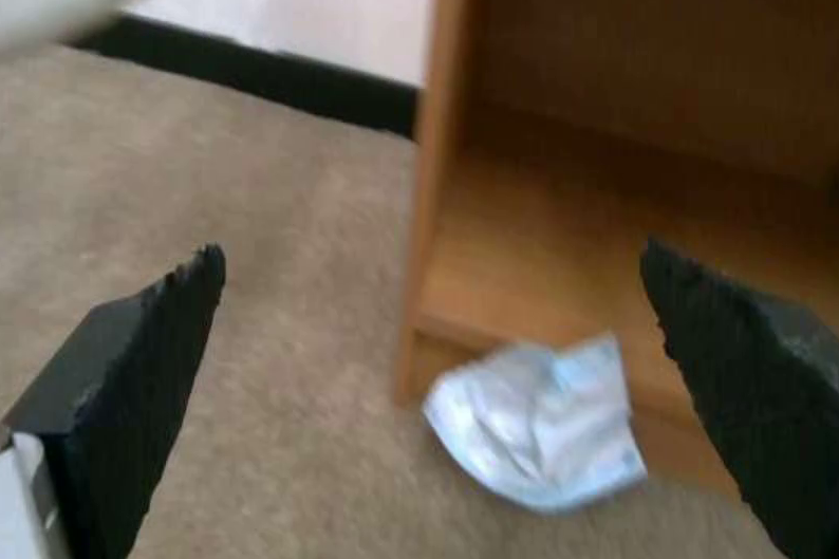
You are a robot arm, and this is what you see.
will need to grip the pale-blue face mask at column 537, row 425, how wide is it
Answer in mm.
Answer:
around 121 millimeters
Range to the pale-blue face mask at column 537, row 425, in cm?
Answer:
around 34.6 centimeters
